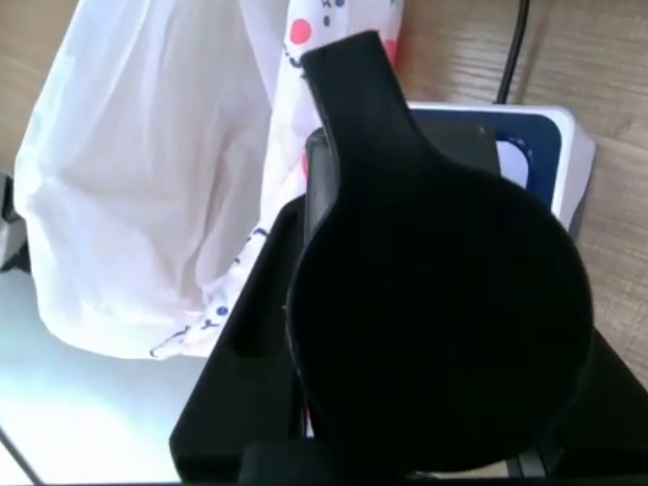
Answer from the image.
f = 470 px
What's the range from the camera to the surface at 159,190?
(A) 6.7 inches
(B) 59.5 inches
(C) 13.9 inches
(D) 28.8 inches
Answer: C
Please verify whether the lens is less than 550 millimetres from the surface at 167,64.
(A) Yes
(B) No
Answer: A
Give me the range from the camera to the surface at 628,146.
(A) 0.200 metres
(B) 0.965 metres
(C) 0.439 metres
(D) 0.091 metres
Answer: A
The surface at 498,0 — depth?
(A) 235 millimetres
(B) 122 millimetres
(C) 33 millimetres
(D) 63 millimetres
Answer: A
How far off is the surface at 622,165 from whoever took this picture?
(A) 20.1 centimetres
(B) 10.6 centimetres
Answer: A
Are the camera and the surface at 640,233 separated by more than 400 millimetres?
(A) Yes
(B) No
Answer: B
